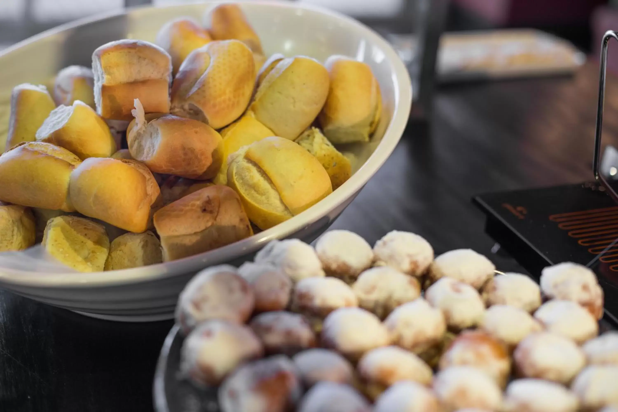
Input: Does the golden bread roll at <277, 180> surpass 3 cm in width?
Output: Yes
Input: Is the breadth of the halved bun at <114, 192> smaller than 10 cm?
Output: Yes
